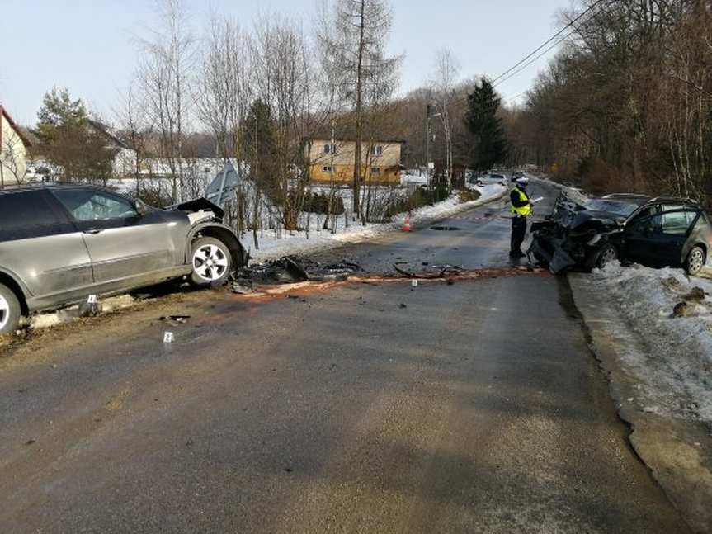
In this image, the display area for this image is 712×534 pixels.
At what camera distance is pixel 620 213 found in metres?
11.4

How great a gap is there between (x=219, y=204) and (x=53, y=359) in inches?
256

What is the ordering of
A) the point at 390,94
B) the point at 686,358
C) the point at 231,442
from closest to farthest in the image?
the point at 231,442
the point at 686,358
the point at 390,94

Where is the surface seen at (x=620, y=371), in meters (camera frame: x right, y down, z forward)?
(2.55, 1.01, 5.28)

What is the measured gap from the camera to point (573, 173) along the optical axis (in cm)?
6531

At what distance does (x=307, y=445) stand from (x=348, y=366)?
1594 mm

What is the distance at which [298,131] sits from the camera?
17391 millimetres

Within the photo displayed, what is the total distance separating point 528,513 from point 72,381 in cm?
389

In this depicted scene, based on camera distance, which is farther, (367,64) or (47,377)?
(367,64)

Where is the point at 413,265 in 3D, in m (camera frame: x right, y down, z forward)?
(1.27, -0.04, 12.03)

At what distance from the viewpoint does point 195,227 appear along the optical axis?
789cm

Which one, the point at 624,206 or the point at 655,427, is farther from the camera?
the point at 624,206

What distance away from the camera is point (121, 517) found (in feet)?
9.43

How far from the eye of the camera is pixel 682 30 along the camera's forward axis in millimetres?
18016

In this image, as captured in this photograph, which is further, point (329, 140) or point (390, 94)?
point (390, 94)

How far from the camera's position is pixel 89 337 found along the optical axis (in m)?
6.06

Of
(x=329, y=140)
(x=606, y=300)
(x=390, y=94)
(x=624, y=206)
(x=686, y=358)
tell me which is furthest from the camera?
(x=390, y=94)

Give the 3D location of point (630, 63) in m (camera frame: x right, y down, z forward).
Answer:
(17.26, -12.80, 34.28)

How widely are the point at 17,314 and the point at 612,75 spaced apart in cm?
3979

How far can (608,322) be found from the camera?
724 centimetres

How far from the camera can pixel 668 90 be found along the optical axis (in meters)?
19.6

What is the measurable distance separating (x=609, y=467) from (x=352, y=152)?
2163 centimetres

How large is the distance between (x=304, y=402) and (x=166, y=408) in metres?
1.07
